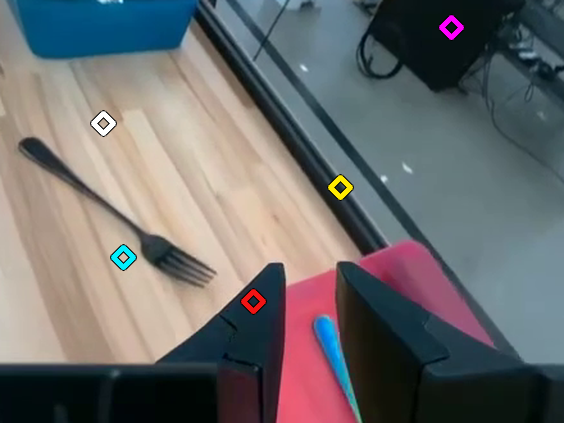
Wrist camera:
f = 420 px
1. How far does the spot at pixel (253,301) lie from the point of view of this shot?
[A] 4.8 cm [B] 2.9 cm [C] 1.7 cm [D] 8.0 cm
D
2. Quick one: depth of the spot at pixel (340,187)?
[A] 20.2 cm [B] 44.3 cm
B
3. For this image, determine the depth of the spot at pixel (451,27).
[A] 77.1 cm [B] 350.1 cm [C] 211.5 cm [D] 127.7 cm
C
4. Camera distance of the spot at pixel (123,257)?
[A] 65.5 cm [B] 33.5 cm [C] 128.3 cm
B
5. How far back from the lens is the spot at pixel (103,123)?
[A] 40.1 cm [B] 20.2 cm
A
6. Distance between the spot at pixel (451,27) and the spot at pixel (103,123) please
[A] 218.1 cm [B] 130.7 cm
A
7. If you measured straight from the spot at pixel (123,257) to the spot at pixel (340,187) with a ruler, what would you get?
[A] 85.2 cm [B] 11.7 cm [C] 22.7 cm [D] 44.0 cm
C
